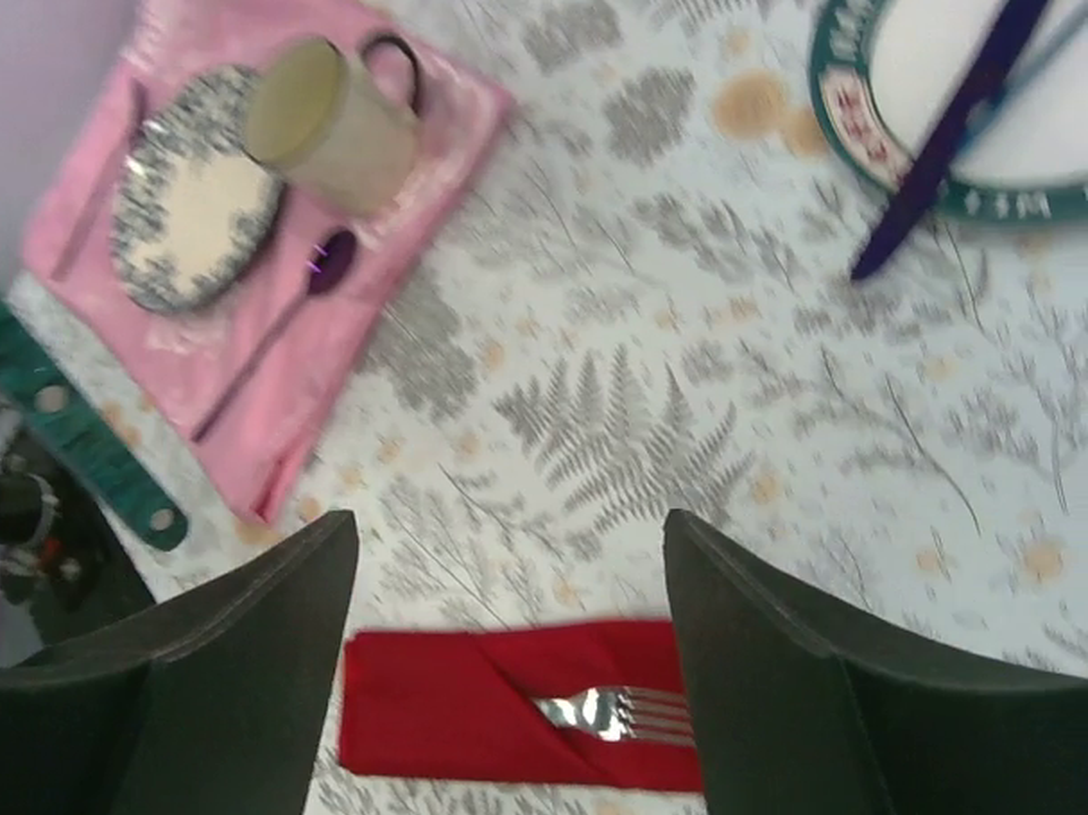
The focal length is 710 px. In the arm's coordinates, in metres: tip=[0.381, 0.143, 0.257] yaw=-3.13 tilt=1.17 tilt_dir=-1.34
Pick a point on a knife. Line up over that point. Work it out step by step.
Knife: pixel (1006, 27)
Going straight down, the gripper lands at: (736, 577)
Error right in the picture ≈ 0.145 m
Error up in the picture ≈ 0.238 m
Picture right, in the arm's axes = (cos(yaw), sin(yaw)) = (cos(-3.13), sin(-3.13)) = (-1.000, -0.012)
Picture up, in the arm's axes = (-sin(yaw), cos(yaw)) = (0.012, -1.000)
Move = error right × picture right + error up × picture up = 0.145 × (-1.000, -0.012) + 0.238 × (0.012, -1.000) = (-0.142, -0.240) m
Goal = tip + move = (0.381, 0.143) + (-0.142, -0.240) = (0.239, -0.097) m
Length of the move = √((-0.142)² + (-0.240)²) = 0.279 m
Lined up to begin with (within 0.02 m)? 0.279 ≥ 0.02, so no
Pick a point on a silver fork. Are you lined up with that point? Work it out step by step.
Silver fork: pixel (615, 715)
Going straight down, the gripper lands at: (736, 577)
Error right in the picture ≈ -0.063 m
Error up in the picture ≈ -0.068 m
Picture right, in the arm's axes = (cos(yaw), sin(yaw)) = (cos(-3.13), sin(-3.13)) = (-1.000, -0.012)
Picture up, in the arm's axes = (-sin(yaw), cos(yaw)) = (0.012, -1.000)
Move = error right × picture right + error up × picture up = -0.063 × (-1.000, -0.012) + (-0.068) × (0.012, -1.000) = (0.062, 0.069) m
Goal = tip + move = (0.381, 0.143) + (0.062, 0.069) = (0.443, 0.212) m
Length of the move = √(0.062² + 0.069²) = 0.093 m
Lined up (within 0.02 m)? 0.093 ≥ 0.02, so no
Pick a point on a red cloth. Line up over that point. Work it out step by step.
Red cloth: pixel (436, 703)
Going straight down, the gripper lands at: (736, 577)
Error right in the picture ≈ -0.171 m
Error up in the picture ≈ -0.067 m
Picture right, in the arm's axes = (cos(yaw), sin(yaw)) = (cos(-3.13), sin(-3.13)) = (-1.000, -0.012)
Picture up, in the arm's axes = (-sin(yaw), cos(yaw)) = (0.012, -1.000)
Move = error right × picture right + error up × picture up = -0.171 × (-1.000, -0.012) + (-0.067) × (0.012, -1.000) = (0.170, 0.069) m
Goal = tip + move = (0.381, 0.143) + (0.170, 0.069) = (0.551, 0.212) m
Length of the move = √(0.170² + 0.069²) = 0.183 m
Lined up to begin with (within 0.02 m)? 0.183 ≥ 0.02, so no
